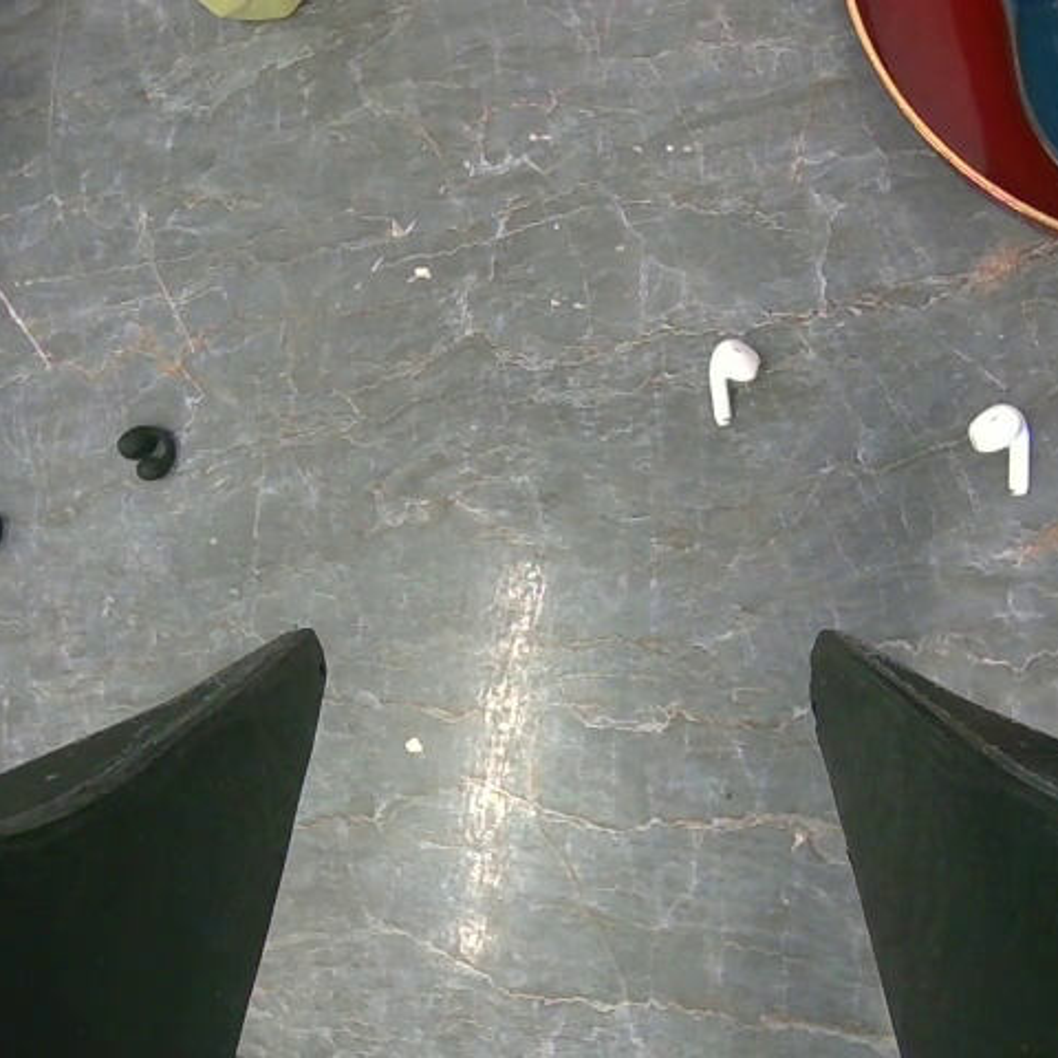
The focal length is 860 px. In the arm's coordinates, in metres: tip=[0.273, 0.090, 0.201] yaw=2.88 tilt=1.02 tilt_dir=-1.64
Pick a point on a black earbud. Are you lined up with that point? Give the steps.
Black earbud: at (150, 446)
Going straight down, the gripper lands at: (716, 643)
Gap right in the picture ≈ -0.260 m
Gap up in the picture ≈ 0.093 m
Picture right, in the arm's axes = (cos(yaw), sin(yaw)) = (cos(2.88), sin(2.88)) = (-0.966, 0.259)
Picture up, in the arm's axes = (-sin(yaw), cos(yaw)) = (-0.259, -0.966)
Move = gap right × picture right + gap up × picture up = -0.260 × (-0.966, 0.259) + 0.093 × (-0.259, -0.966) = (0.227, -0.157) m
Target = tip + move = (0.273, 0.090) + (0.227, -0.157) = (0.500, -0.067) m
Length of the move = √(0.227² + (-0.157)²) = 0.276 m
Lined up (within 0.02 m)? 0.276 ≥ 0.02, so no
